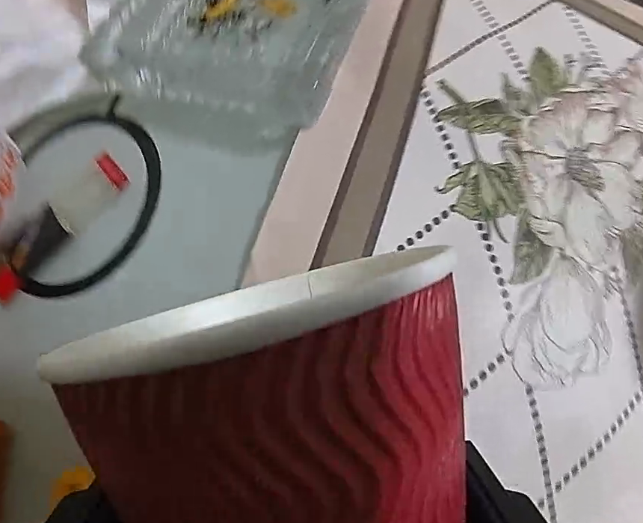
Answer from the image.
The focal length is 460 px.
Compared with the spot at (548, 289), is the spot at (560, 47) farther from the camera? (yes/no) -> Yes
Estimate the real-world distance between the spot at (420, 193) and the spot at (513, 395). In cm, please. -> About 9.8 centimeters
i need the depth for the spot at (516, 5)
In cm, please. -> About 24.5 centimeters
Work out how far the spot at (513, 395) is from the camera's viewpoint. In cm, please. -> About 17.8 centimeters
